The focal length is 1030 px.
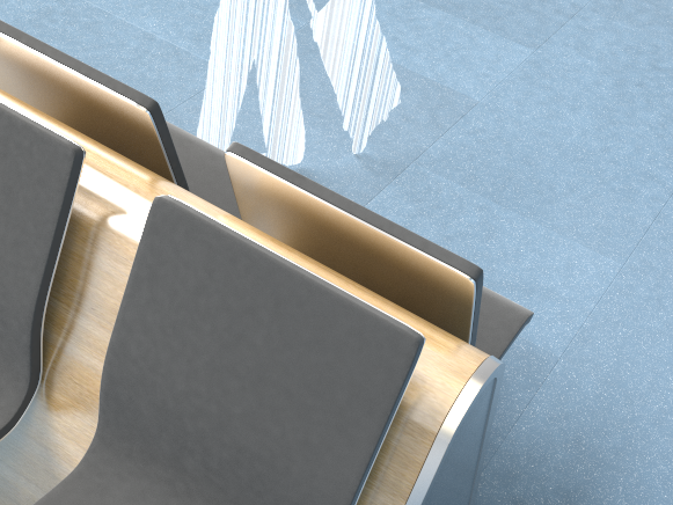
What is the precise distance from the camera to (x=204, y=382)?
1640 mm

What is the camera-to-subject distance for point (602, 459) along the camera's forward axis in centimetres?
252

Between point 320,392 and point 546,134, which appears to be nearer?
point 320,392

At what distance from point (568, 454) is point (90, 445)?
1.23 metres

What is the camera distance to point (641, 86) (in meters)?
3.93

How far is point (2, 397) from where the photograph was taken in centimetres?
189

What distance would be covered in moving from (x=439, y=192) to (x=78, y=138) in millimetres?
1574

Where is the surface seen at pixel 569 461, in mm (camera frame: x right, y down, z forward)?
(566, 509, 2497)

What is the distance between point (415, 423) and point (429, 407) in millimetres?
34

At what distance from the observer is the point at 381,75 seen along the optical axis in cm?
316

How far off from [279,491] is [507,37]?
2.83m

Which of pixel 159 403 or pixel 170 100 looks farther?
pixel 170 100

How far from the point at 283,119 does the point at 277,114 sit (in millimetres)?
34

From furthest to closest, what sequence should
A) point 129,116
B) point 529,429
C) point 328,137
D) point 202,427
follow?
point 328,137
point 529,429
point 129,116
point 202,427

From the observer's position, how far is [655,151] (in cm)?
360

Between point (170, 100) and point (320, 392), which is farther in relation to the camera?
point (170, 100)

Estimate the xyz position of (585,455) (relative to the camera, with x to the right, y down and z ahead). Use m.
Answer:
(0.61, 0.50, 2.52)

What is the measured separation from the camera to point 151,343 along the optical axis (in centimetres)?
167

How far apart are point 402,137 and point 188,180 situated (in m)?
1.16

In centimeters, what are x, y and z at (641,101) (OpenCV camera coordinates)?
(113, -56, 384)

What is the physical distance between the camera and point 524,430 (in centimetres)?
255

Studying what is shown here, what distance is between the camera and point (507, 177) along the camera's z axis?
335 centimetres

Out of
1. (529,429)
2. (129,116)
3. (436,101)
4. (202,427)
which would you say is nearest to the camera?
(202,427)
